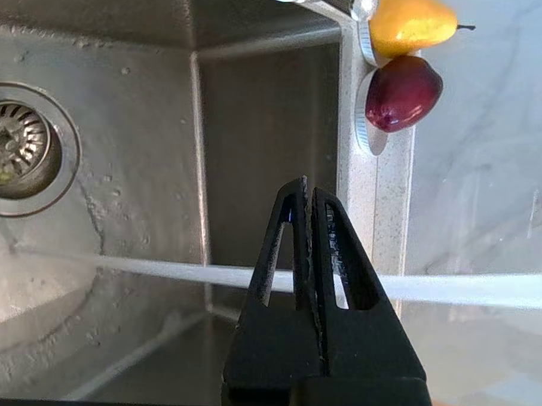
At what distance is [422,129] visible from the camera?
53.8cm

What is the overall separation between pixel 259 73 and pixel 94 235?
27.9cm

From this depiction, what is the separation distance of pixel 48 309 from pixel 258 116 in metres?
0.329

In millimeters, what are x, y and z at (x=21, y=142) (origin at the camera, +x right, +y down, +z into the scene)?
(-224, -54, 345)

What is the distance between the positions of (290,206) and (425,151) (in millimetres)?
470

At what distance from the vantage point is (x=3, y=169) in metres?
0.334

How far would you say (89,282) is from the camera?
41.9 cm

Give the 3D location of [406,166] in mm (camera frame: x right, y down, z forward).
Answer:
(191, -51, 550)

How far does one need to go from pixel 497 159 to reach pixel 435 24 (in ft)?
0.613

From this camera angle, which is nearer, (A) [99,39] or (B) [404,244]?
(A) [99,39]

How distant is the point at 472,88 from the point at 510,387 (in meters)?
0.409

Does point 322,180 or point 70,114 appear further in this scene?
point 322,180

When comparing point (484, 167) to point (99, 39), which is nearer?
point (99, 39)

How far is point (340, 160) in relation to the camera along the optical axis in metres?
0.478

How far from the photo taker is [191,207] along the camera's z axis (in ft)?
1.800

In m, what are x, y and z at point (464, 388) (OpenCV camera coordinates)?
(0.283, 0.272, 0.562)

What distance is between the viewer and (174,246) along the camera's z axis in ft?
1.729

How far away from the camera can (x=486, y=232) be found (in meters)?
0.520

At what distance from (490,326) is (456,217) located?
15.9 cm

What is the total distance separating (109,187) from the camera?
43.0 cm

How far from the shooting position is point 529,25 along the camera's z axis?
0.461 m
